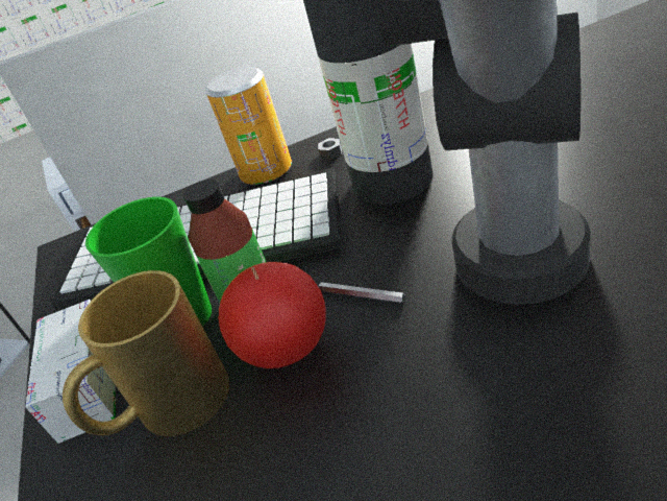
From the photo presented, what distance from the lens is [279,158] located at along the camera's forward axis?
70.8 centimetres

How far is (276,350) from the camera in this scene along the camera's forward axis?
448 millimetres

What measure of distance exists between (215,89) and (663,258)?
46.3 centimetres

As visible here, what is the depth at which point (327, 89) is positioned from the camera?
0.580m

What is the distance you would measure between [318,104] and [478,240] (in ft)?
2.385

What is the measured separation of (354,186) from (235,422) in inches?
11.28

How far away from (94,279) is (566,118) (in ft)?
1.550

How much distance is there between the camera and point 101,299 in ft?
1.476

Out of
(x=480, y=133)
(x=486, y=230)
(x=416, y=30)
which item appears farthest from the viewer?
(x=486, y=230)

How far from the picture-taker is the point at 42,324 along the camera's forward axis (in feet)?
1.735

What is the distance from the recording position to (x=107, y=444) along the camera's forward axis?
18.57 inches

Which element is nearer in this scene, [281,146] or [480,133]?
[480,133]

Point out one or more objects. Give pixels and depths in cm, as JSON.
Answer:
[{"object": "can", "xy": [249, 125], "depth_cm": 66.9}, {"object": "cup", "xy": [153, 254], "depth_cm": 48.0}, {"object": "mug", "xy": [151, 362], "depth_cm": 41.5}, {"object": "nut", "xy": [329, 148], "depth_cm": 72.1}]

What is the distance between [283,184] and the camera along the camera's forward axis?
67.7 centimetres

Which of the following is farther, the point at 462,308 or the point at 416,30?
the point at 462,308

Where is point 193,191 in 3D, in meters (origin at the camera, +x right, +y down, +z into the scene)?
(-0.112, -0.047, 0.487)

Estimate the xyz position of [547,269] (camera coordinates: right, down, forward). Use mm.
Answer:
(160, 14, 455)

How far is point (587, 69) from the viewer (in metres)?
0.747
